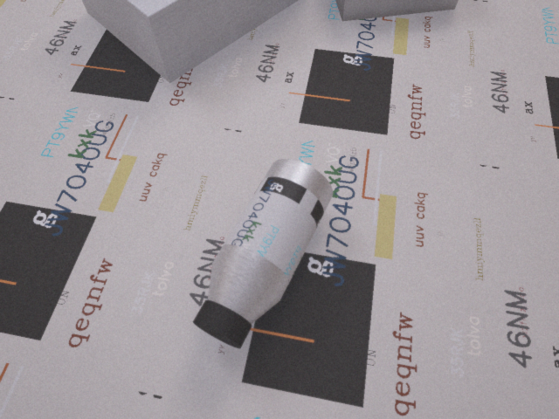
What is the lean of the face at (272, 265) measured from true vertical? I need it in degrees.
54

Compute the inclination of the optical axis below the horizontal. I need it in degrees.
61

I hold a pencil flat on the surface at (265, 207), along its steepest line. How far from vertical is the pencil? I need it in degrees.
73

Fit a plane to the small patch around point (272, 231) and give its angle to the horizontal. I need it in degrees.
12

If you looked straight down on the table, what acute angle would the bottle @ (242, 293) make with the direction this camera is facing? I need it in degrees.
28

